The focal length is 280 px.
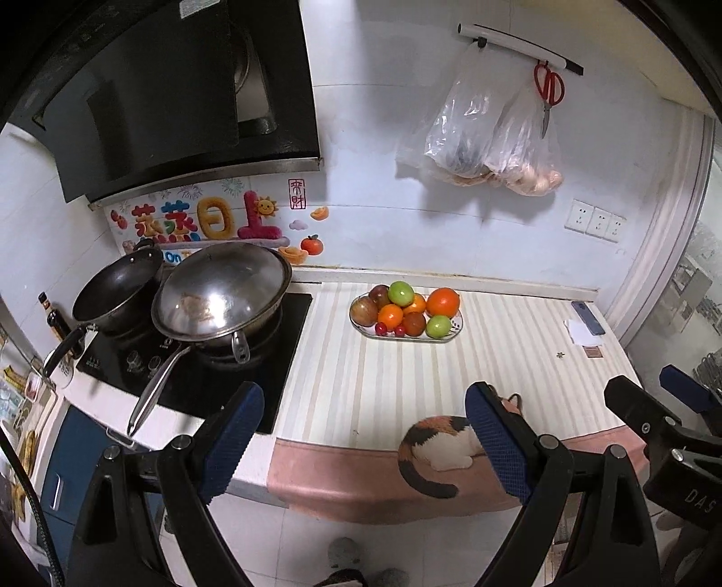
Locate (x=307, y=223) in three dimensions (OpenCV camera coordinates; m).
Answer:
(-0.143, -0.216, 0.681)

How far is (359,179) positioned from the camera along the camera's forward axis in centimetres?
59.4

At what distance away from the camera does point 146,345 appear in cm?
56.2

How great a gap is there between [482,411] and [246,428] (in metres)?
0.093

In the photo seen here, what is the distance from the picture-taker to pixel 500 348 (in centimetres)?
61.3

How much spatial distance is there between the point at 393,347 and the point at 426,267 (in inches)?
10.39

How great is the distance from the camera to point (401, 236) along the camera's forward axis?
0.691 m

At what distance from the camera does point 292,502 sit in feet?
1.358

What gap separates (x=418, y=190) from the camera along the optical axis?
60.2cm

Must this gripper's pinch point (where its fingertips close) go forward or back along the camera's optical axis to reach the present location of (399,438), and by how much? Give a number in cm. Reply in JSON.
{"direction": "forward", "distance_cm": 32.1}

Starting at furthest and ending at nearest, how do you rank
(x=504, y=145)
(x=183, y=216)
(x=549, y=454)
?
1. (x=183, y=216)
2. (x=504, y=145)
3. (x=549, y=454)

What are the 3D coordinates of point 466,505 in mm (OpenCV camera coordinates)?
(192, 367, 388)

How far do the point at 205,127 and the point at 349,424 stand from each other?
22.39 inches

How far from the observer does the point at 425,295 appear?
75.2 centimetres

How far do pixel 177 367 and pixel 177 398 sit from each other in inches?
3.49

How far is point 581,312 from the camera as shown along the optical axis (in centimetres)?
70.5

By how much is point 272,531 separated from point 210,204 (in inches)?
48.73

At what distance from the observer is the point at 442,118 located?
15.13 inches

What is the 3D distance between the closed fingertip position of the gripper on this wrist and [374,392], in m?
0.418

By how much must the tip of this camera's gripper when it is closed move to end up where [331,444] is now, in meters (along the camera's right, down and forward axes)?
(-0.055, 0.207, 0.310)

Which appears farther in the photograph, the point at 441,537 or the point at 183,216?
the point at 441,537

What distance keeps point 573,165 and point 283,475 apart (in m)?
0.940

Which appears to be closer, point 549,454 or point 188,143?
point 549,454

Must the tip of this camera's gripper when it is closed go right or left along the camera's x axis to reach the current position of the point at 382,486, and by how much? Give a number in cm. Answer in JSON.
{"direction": "right", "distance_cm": 3.3}

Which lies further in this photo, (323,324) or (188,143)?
(323,324)

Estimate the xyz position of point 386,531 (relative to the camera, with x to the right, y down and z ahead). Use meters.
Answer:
(0.098, 0.923, 0.859)

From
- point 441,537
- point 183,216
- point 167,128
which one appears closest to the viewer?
point 167,128
